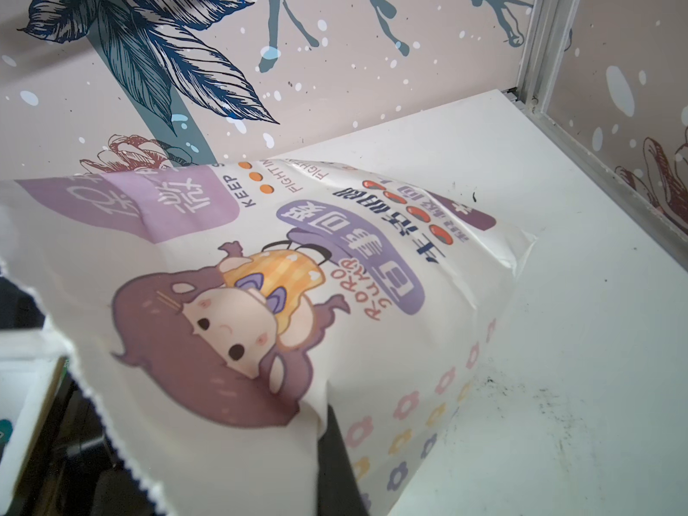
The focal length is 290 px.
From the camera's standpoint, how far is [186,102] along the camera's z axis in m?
0.471

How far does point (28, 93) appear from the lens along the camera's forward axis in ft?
1.383

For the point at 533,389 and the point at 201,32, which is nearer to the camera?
the point at 533,389

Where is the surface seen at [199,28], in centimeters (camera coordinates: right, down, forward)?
(-21.4, -31.8, 40.5)

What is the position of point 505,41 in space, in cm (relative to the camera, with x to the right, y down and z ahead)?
(24.9, -31.7, 47.3)

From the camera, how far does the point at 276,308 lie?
3.97 inches

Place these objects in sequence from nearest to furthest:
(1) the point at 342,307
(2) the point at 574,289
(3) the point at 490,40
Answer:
(1) the point at 342,307 → (2) the point at 574,289 → (3) the point at 490,40

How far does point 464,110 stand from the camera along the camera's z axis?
0.493m

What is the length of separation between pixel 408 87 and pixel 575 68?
22.9cm

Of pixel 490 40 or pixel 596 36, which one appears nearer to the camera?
pixel 596 36

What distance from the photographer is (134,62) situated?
41.8 centimetres

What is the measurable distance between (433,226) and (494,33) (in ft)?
1.526

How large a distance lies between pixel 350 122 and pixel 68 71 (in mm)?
463

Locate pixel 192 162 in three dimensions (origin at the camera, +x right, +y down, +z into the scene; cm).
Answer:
(-30.0, -17.7, 54.3)

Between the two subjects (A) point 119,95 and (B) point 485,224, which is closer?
(B) point 485,224

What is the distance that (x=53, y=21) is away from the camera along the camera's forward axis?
36.9 cm

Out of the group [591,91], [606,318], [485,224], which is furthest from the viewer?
[591,91]

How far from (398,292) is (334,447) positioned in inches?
2.54

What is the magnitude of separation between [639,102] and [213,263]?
19.31 inches

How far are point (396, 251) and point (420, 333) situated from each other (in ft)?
0.132

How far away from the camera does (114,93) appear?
17.49 inches

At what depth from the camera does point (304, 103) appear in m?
0.501

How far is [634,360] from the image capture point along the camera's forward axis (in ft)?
0.825
